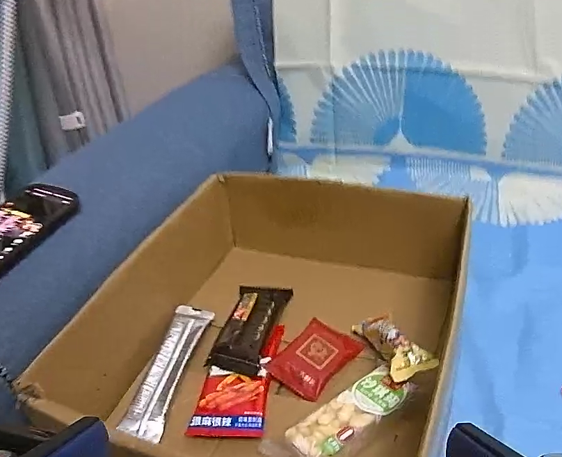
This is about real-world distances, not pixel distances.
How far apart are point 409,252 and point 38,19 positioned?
2.519 ft

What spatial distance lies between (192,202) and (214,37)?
64.3cm

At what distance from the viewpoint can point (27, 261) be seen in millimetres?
431

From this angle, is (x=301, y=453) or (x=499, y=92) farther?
(x=499, y=92)

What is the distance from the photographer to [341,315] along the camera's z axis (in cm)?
51.9

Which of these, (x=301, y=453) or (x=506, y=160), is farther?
(x=506, y=160)

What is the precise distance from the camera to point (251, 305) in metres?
0.515

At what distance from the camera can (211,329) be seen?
1.701ft

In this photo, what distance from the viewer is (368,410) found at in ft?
1.222

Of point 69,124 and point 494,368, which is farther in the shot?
point 69,124

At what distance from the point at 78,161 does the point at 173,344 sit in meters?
0.268

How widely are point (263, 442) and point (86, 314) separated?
18.0 cm

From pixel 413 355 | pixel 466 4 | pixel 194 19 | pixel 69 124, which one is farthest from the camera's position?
pixel 194 19

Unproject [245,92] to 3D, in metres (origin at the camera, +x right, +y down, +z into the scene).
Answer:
(-0.056, -0.218, 0.815)

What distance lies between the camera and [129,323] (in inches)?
18.20

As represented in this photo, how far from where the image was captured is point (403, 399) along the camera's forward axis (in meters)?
0.386

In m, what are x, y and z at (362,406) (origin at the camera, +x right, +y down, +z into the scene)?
(0.062, 0.134, 0.377)

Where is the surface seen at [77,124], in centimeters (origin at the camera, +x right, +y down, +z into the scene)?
(-38.8, -21.0, 94.1)

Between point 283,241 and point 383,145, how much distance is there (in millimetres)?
298

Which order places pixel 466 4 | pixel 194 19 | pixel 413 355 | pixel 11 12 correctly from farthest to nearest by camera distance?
pixel 194 19 → pixel 11 12 → pixel 466 4 → pixel 413 355

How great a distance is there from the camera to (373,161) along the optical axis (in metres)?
0.825

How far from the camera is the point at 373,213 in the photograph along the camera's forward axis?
542 millimetres

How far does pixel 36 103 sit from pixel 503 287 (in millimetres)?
888
